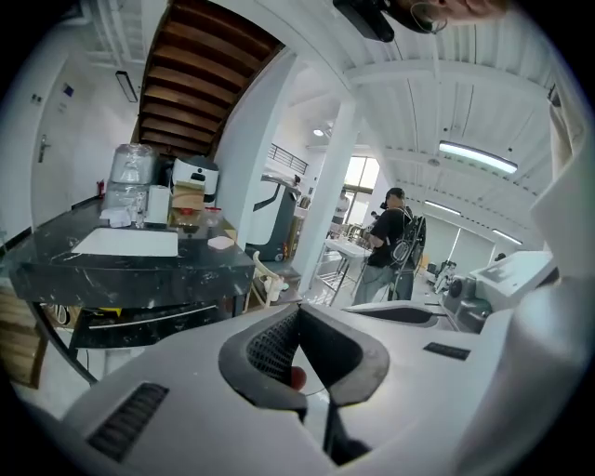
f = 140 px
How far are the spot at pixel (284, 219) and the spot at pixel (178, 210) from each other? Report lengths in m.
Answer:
1.26 m
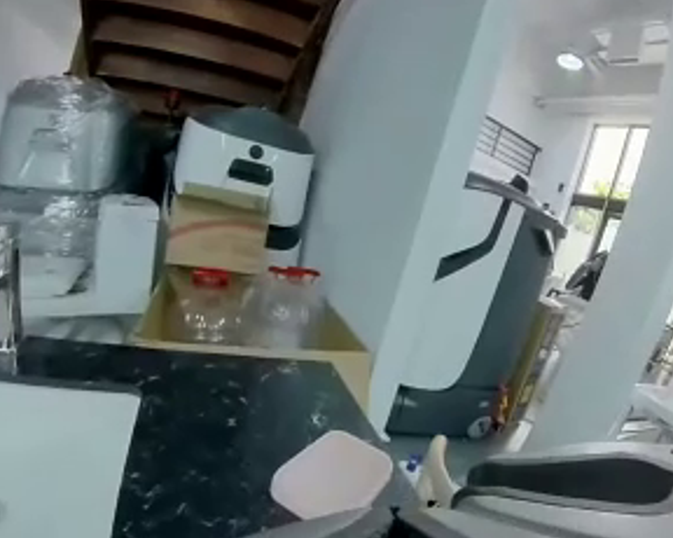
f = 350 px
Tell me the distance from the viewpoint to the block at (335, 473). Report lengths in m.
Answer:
0.33 m
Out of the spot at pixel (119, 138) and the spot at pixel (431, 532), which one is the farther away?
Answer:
the spot at pixel (119, 138)
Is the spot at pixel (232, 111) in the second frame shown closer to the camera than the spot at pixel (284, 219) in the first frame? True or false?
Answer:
true
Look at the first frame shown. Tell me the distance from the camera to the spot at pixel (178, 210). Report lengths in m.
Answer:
1.18 m
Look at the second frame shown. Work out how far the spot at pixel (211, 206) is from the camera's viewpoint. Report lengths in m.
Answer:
1.18 m
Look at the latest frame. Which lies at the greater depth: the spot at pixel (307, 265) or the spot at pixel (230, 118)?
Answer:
the spot at pixel (307, 265)
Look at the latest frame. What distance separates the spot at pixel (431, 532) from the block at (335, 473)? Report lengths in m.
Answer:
0.29 m
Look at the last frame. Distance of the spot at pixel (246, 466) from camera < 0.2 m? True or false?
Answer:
false
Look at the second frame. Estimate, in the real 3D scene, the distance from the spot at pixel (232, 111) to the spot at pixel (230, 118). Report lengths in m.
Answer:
0.04 m
